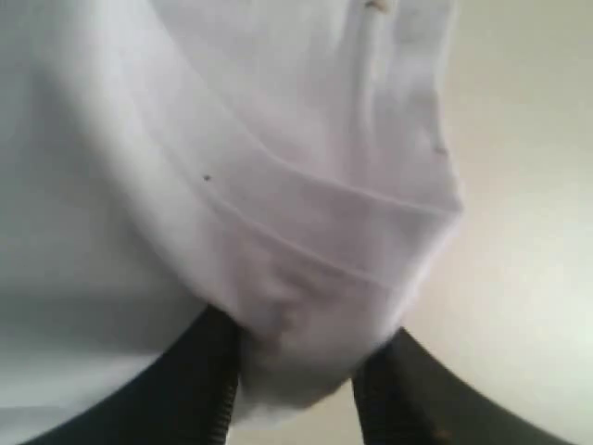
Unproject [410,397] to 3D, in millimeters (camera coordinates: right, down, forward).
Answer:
(18, 31, 74)

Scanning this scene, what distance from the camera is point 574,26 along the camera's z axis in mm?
194

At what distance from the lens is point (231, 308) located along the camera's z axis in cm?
11.0

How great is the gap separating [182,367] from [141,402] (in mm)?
12

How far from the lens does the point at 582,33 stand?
195mm

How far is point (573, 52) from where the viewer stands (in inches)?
7.72

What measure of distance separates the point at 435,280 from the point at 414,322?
2.1cm

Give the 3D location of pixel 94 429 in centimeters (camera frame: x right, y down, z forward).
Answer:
(-2.7, 3.0, 6.3)

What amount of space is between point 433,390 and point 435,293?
133 millimetres

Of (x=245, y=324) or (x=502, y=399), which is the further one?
(x=502, y=399)

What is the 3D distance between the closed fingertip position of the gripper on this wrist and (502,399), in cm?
15.7

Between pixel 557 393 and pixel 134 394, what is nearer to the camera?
pixel 134 394

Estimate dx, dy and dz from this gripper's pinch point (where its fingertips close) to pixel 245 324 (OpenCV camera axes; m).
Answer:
(-0.013, -0.001, 0.000)

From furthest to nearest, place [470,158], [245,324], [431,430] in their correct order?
[470,158], [245,324], [431,430]

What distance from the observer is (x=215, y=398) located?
3.52 inches

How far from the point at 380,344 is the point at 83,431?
0.055 meters

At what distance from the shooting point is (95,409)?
2.72 inches

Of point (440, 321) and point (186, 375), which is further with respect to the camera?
point (440, 321)

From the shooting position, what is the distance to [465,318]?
0.209 m

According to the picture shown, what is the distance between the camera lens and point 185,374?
3.15 inches

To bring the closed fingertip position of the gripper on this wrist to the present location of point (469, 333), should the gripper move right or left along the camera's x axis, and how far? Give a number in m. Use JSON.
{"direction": "right", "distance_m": 0.080}

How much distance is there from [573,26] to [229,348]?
0.633 feet

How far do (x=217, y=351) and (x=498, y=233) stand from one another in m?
0.156

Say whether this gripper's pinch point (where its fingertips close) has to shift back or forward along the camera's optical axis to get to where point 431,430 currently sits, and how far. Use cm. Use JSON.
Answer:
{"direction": "back", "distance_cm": 5.6}

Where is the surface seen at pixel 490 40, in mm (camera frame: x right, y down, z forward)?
(77, -66, 183)

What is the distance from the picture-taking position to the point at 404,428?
2.90 inches

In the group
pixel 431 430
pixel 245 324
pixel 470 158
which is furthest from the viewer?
pixel 470 158
